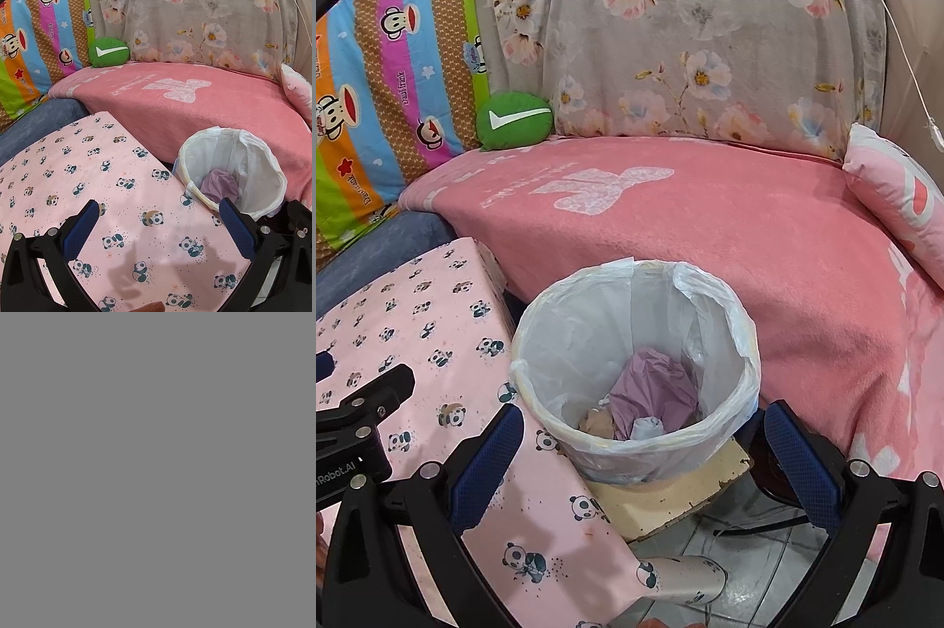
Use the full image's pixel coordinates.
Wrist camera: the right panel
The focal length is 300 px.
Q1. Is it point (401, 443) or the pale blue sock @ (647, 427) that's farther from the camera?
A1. pale blue sock @ (647, 427)

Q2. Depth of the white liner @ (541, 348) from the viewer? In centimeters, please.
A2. 33.0

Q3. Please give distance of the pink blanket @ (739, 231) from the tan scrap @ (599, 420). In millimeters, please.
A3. 339

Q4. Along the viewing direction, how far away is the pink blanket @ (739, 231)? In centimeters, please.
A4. 38.6

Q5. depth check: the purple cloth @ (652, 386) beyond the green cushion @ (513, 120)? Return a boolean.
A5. false

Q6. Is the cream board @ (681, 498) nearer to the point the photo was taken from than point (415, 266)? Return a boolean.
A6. true

